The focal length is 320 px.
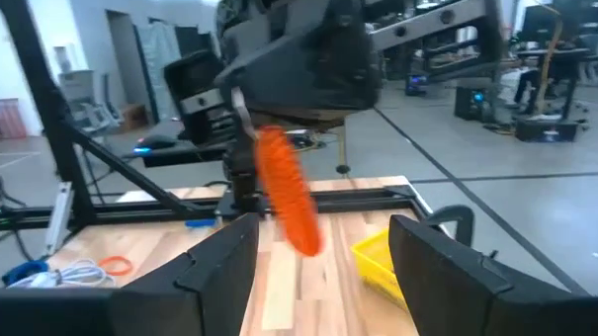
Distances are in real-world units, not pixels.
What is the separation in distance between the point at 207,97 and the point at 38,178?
165.00 inches

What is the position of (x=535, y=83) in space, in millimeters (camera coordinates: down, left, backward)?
(-1009, -2819, -3788)

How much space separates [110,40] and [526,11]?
17.877ft

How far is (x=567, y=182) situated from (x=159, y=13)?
5616 millimetres

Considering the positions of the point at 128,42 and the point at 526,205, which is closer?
the point at 526,205

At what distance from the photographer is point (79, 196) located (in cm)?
68.7

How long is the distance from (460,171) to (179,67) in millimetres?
3149

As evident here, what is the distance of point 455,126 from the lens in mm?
4402

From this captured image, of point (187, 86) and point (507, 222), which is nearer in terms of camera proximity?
point (187, 86)

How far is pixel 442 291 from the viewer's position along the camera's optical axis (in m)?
0.07

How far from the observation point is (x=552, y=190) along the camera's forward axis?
8.128 ft

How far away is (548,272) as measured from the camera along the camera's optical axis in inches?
64.70

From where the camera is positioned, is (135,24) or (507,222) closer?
(507,222)

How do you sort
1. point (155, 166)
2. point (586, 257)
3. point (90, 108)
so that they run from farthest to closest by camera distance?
point (90, 108)
point (586, 257)
point (155, 166)

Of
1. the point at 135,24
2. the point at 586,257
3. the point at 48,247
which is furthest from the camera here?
the point at 135,24

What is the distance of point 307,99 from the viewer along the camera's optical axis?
0.14 m

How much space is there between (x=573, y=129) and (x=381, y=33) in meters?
4.38

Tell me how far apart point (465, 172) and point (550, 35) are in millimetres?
1999

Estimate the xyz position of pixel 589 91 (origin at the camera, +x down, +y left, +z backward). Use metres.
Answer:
(-1.225, -4.646, -5.075)

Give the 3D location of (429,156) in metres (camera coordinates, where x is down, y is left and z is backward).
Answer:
(-0.119, -1.367, -3.350)

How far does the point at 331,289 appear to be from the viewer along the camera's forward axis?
480mm

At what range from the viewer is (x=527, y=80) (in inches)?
155.94

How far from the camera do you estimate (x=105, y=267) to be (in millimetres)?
561
